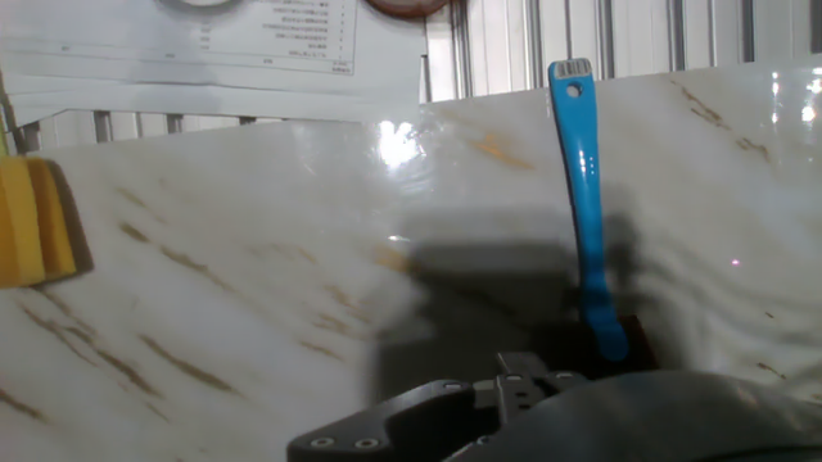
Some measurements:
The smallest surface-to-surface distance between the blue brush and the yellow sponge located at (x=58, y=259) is 11.7 in.
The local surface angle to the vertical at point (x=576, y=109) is 88 deg.
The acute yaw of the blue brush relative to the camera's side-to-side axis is 82 deg.
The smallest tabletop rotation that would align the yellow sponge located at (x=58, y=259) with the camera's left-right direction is 79 deg.
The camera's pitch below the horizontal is 86 deg.
